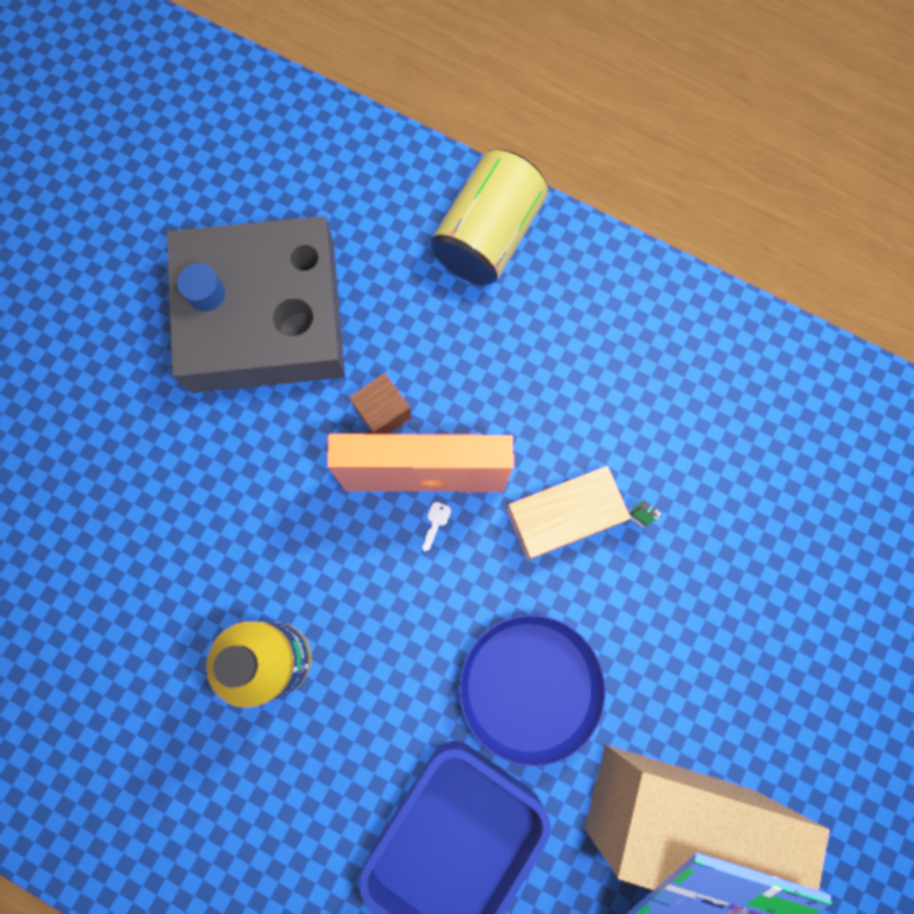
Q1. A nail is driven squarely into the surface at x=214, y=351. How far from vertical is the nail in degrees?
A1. 0°

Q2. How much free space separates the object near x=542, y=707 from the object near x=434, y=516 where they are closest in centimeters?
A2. 9.3 centimetres

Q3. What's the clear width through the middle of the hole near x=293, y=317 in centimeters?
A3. 3.7 centimetres

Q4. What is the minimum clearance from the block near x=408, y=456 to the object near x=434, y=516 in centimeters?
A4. 1.1 centimetres

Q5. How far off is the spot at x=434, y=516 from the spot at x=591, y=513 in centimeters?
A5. 14.5 centimetres

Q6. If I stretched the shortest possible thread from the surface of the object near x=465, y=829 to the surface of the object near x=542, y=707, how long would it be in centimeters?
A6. 0.9 centimetres

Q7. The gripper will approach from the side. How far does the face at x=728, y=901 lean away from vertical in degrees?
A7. 32°

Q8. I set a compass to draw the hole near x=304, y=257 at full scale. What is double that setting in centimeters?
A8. 2.7 centimetres

